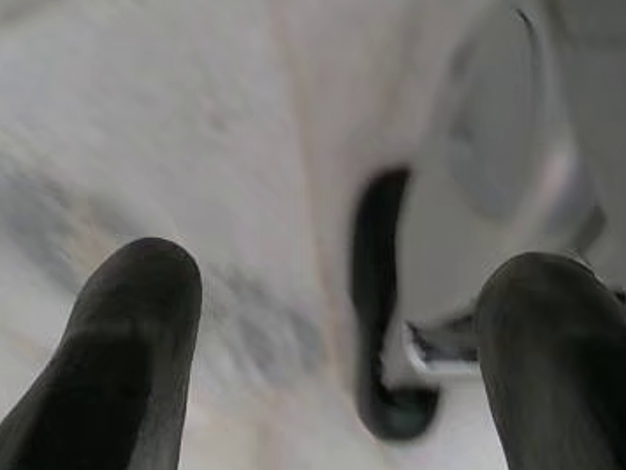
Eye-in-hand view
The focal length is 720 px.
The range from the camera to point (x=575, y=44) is 162 mm.
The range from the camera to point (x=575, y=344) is 78 mm.
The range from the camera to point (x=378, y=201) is 527 mm.
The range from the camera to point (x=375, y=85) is 524 mm.
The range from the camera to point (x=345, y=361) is 535 mm.
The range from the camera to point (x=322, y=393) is 535 mm.
